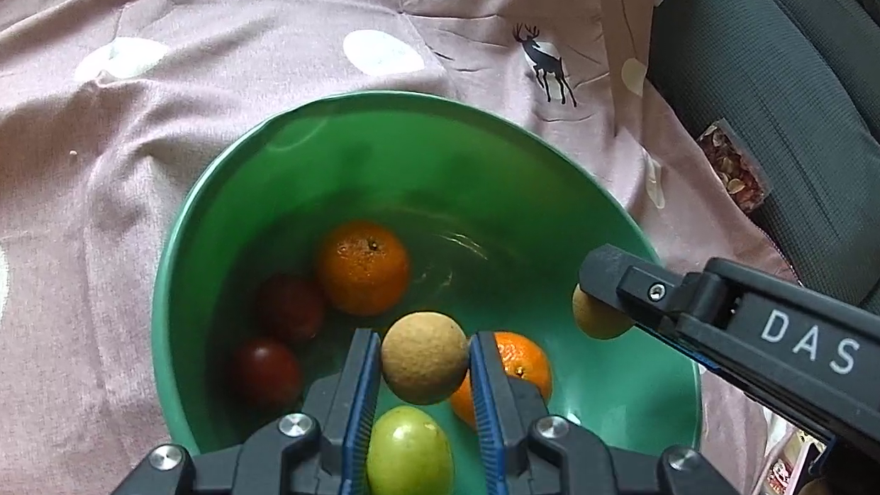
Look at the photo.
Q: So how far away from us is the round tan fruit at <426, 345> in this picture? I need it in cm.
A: 11.0
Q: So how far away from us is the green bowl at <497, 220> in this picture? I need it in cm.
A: 23.1
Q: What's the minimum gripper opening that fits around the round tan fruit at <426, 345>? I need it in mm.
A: 23
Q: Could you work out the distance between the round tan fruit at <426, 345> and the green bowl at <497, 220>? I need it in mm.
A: 132
